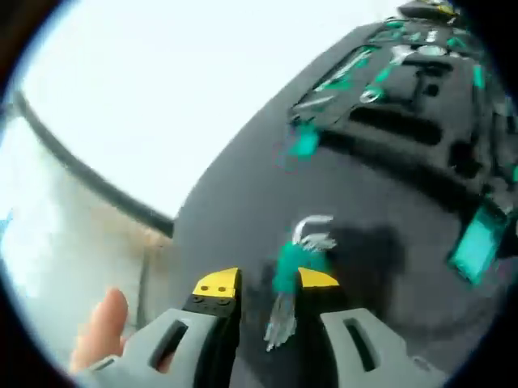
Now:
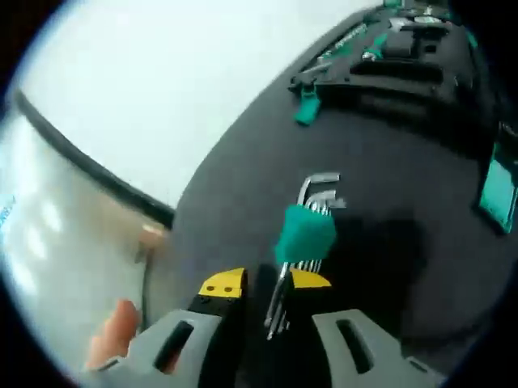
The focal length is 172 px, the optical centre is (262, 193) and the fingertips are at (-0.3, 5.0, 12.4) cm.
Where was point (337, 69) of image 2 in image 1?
[334, 109]
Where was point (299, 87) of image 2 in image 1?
[297, 122]
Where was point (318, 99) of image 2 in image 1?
[315, 137]
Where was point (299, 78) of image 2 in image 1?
[297, 111]
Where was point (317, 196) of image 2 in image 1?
[312, 236]
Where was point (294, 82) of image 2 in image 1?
[291, 114]
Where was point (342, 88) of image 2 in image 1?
[338, 134]
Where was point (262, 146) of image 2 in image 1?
[260, 174]
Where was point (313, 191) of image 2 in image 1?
[309, 232]
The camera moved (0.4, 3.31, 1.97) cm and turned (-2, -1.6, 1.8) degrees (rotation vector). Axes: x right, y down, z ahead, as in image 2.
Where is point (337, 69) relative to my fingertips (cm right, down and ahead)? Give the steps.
Same point in image 1: (334, 109)
Lens distortion: too large to triangulate
Depth by eye ≈ 15.0 cm
Right of the camera ≈ 9.0 cm
Down from the camera ≈ -15.0 cm
From the fingertips = (right, down, depth) − fingertips = (9.0, -15.0, 15.0) − (-0.3, 5.0, 12.4) = (9.3, -20.0, 2.6) cm
Would the fingertips close on that exact spot? no
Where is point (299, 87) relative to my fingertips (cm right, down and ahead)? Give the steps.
Same point in image 1: (297, 122)
Lens distortion: too large to triangulate
Depth by eye ≈ 21.2 cm
Right of the camera ≈ 5.5 cm
Down from the camera ≈ -15.6 cm
From the fingertips = (right, down, depth) − fingertips = (5.5, -15.6, 21.2) − (-0.3, 5.0, 12.4) = (5.8, -20.6, 8.8) cm
Would the fingertips close on that exact spot? no
